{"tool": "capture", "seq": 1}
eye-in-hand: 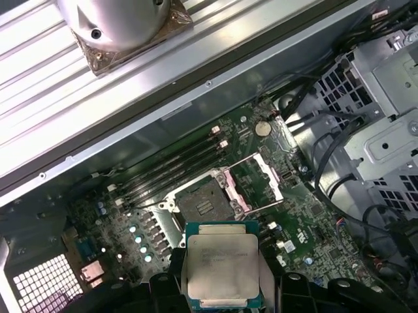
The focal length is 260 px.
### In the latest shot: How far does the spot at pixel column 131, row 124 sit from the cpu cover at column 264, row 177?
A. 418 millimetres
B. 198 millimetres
B

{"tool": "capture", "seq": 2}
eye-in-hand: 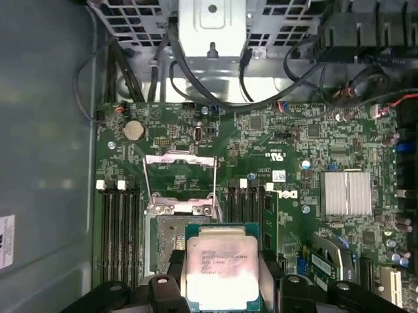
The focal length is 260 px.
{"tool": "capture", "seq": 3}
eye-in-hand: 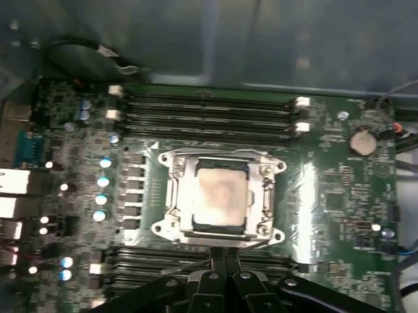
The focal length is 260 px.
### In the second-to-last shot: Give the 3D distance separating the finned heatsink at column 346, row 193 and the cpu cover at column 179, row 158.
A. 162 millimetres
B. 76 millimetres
A

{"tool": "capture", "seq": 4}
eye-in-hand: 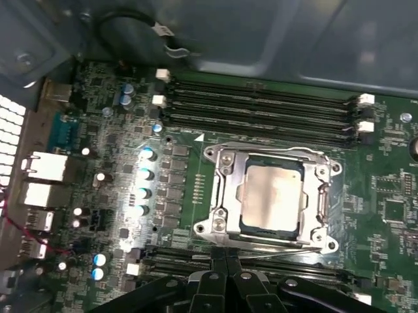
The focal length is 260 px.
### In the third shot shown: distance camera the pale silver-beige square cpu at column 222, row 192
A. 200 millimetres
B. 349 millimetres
A

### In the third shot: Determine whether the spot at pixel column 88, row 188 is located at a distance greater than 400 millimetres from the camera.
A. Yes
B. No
B

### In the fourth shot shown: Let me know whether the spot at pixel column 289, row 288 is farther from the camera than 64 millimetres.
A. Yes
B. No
A

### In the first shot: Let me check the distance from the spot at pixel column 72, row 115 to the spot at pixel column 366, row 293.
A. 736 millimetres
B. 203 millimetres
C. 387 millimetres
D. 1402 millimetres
C

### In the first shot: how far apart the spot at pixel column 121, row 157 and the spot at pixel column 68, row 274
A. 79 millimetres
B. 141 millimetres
B

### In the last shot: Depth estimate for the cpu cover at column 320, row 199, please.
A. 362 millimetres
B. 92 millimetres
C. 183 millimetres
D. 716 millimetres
C

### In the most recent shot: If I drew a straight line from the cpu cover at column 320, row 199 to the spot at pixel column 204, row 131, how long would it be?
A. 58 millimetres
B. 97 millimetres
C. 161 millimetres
B

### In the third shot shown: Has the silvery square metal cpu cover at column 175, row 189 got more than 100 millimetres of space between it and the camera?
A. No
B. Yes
B

